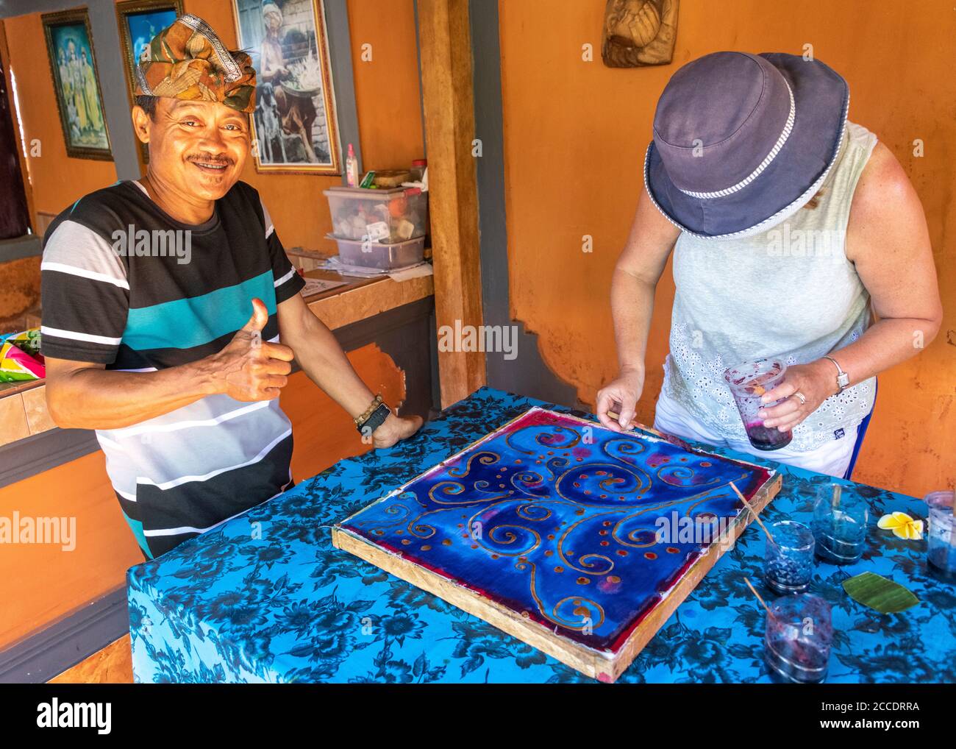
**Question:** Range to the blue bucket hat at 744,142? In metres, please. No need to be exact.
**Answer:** around 1.5 m

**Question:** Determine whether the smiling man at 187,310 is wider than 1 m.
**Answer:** no

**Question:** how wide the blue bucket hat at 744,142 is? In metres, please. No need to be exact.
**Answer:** around 0.4 m

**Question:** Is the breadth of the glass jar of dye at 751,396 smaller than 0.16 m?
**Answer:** yes

